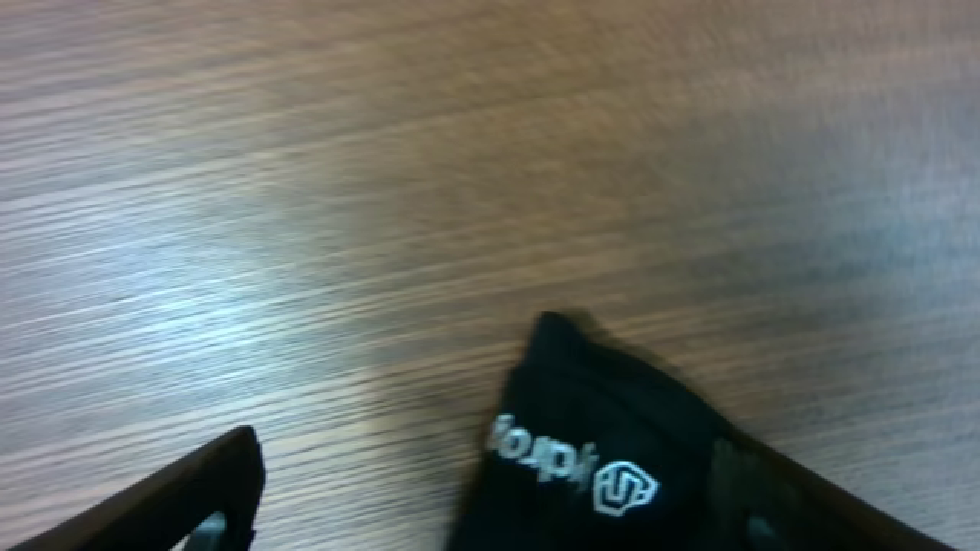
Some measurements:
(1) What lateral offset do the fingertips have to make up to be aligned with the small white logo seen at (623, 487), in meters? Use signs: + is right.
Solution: +0.037
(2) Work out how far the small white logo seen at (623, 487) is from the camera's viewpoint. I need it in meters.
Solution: 0.134
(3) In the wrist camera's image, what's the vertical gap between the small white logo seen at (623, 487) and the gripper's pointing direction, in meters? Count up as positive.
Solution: -0.038
